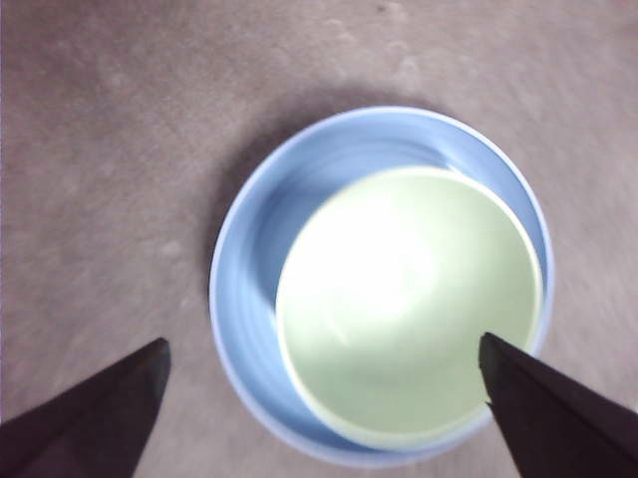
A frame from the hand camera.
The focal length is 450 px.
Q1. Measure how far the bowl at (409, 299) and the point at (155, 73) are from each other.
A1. 19.2 cm.

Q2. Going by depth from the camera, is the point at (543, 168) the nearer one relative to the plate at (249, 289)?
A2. No.

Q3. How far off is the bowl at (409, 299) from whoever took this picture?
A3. 27.9 cm.

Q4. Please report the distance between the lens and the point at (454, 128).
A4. 24.9 cm.

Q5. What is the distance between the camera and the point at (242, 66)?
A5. 24.7 cm.

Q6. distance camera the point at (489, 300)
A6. 25.8 cm.

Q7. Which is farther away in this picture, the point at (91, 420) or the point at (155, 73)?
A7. The point at (155, 73).

